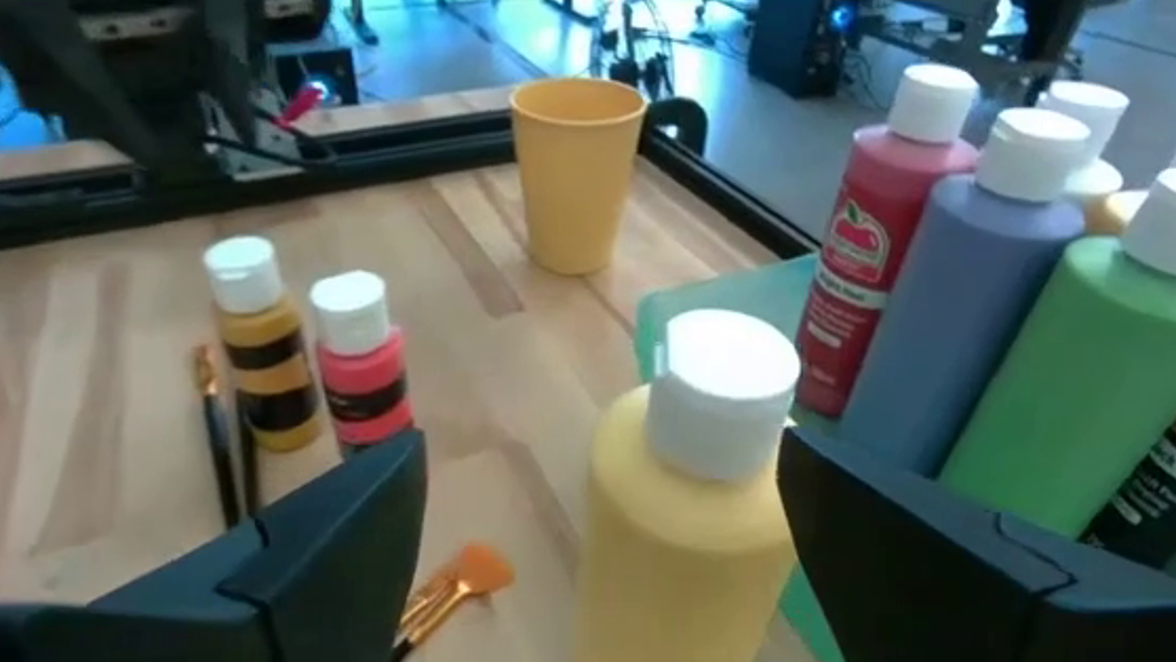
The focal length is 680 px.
Suppose the picture is mirrored left-to-right. Is the small bottle at pixel (256, 308) then to the right or left of the orange cup? right
Should the camera pan right to bring the small bottle at pixel (256, 308) to the centre of the shot? no
If a function returns true when its first argument is nearer the camera, does `check(the yellow bottle at pixel (688, 549), the small bottle at pixel (256, 308))` return true? yes
